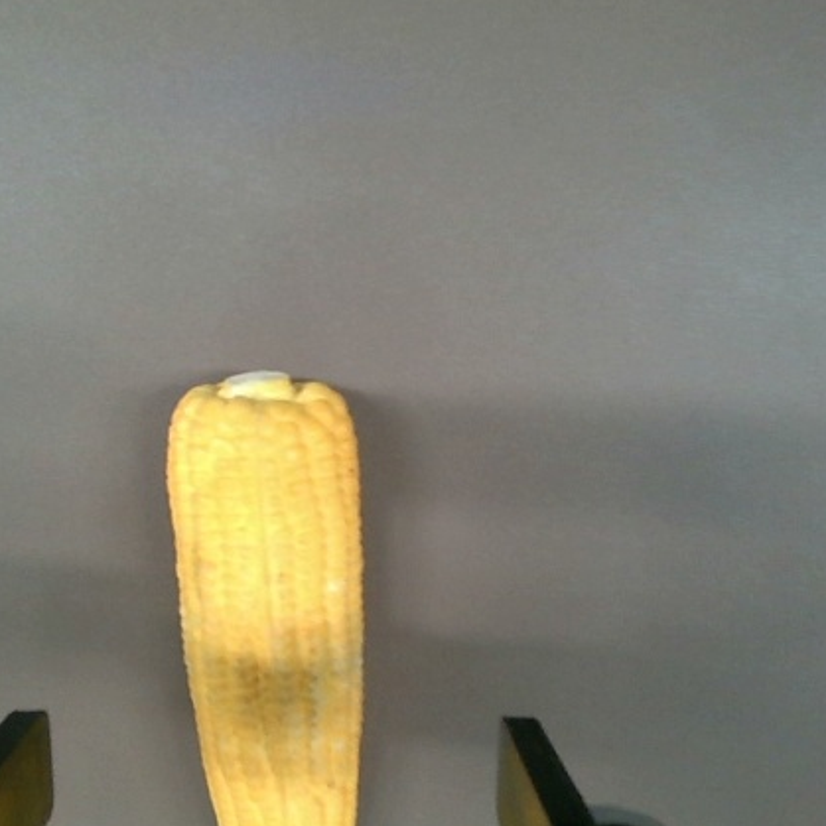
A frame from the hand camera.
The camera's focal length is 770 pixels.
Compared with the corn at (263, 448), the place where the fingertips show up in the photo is lower.
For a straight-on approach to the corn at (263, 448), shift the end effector 0.6 cm to the left and 5.9 cm up.
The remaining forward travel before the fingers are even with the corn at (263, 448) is 3.1 cm.
